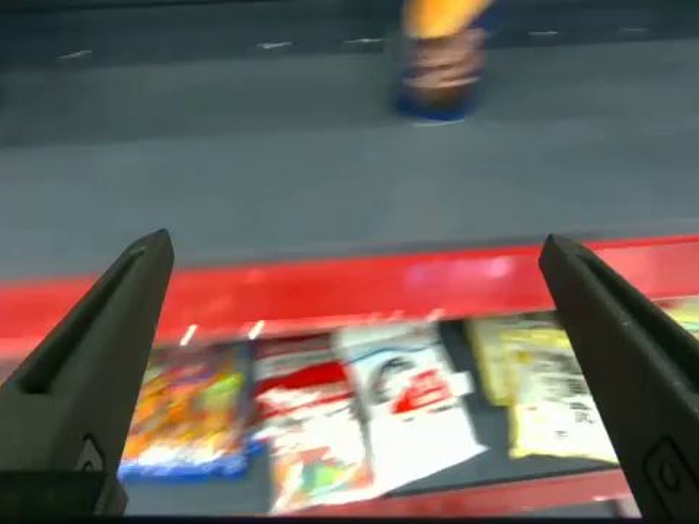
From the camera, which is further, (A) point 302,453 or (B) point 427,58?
(A) point 302,453

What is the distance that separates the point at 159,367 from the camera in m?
0.643

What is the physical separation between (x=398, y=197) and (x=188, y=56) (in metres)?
0.302

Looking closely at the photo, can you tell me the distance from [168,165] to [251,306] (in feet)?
0.460

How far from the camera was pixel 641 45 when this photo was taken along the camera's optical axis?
1.761ft

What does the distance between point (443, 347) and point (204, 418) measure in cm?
36.1

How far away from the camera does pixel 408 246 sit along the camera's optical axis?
281mm

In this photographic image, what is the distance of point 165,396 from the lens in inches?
24.40

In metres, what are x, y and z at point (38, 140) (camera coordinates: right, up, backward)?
(-0.246, 0.096, -0.365)

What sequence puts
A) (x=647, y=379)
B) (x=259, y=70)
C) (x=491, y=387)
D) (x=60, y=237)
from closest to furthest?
(x=647, y=379)
(x=60, y=237)
(x=259, y=70)
(x=491, y=387)

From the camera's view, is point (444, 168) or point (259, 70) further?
point (259, 70)

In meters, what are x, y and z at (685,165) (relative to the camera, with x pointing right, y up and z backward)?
(0.236, 0.068, -0.350)

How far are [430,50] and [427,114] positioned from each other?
0.050 metres

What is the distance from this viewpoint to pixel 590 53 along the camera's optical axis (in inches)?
20.31

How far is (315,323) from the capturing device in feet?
0.919

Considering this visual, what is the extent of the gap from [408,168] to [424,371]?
38.2 centimetres

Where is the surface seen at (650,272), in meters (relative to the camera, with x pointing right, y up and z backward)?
(0.179, -0.007, -0.296)

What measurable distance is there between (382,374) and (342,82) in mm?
378

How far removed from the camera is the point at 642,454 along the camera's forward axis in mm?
92

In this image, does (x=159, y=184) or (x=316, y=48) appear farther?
(x=316, y=48)

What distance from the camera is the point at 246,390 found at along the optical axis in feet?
2.105

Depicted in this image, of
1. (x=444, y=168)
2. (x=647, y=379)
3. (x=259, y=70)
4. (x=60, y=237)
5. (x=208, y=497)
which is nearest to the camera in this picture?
(x=647, y=379)

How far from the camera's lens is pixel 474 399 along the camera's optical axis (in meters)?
0.676
